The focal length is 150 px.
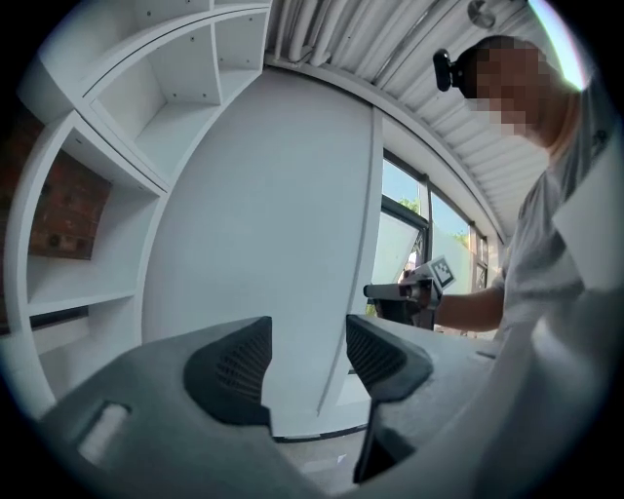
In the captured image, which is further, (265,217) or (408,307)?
(265,217)

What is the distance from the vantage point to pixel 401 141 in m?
1.154

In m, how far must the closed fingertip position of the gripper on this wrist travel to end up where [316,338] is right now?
0.665

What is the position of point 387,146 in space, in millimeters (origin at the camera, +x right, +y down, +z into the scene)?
(819, -1082, 1279)

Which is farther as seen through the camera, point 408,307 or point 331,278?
point 331,278

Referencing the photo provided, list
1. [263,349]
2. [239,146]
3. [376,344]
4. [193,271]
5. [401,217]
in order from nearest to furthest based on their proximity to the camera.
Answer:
[376,344] < [263,349] < [193,271] < [239,146] < [401,217]

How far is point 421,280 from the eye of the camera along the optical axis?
246 mm

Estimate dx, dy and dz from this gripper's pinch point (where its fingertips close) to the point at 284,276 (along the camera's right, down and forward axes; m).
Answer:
(-0.125, 0.073, 0.533)

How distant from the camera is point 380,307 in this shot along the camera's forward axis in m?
0.288

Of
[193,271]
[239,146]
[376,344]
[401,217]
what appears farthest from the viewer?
[401,217]

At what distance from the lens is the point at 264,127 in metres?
0.688

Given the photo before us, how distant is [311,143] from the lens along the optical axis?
75.4 cm

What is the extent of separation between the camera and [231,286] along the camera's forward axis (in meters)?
0.579

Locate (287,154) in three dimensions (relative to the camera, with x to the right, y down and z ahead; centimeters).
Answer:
(-12.6, -50.3, 70.7)

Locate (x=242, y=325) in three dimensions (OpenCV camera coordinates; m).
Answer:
(-0.040, 0.045, 0.076)

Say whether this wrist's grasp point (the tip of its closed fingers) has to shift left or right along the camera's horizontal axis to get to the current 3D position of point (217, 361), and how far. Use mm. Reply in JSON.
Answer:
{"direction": "left", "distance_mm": 46}

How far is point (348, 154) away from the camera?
2.682 feet

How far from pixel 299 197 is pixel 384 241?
2.949ft

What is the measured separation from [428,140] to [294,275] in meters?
1.849

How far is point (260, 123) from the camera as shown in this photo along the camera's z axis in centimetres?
68.4

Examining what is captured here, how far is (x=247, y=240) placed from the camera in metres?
0.616

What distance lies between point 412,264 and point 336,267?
1.116 metres

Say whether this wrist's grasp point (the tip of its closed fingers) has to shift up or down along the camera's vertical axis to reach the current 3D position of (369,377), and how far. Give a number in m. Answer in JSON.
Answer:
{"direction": "down", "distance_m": 0.024}

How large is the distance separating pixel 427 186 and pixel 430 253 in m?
0.804

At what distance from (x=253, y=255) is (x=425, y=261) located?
1541mm

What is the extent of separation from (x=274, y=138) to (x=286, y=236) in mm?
564
